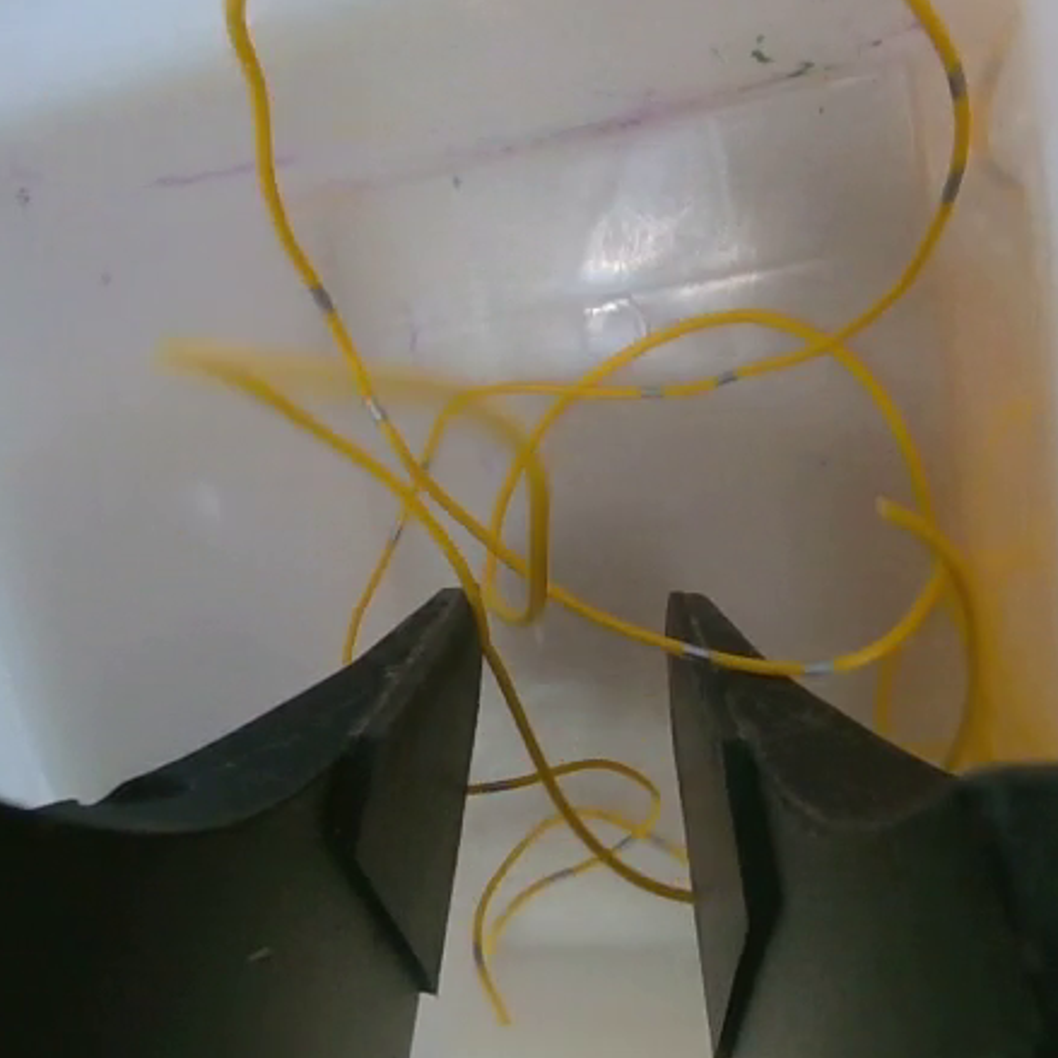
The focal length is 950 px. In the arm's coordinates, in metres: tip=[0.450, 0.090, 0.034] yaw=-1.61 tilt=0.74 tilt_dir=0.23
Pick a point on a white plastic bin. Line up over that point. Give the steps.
White plastic bin: at (567, 131)
Going straight down, the gripper lands at: (592, 587)
Error right in the image: about -0.002 m
Error up in the image: about 0.074 m
Image right, in the arm's axes = (cos(yaw), sin(yaw)) = (cos(-1.61), sin(-1.61)) = (-0.039, -0.999)
Image up, in the arm's axes = (-sin(yaw), cos(yaw)) = (0.999, -0.039)
Move = error right * image right + error up * image up = -0.002 * (-0.039, -0.999) + 0.074 * (0.999, -0.039) = (0.074, -0.001) m
Target = tip + move = (0.450, 0.090) + (0.074, -0.001) = (0.524, 0.089) m
Distance to move = sqrt(0.074^2 + (-0.001)^2) = 0.074 m
Lined up already (within 0.02 m)? 0.074 >= 0.02, so no
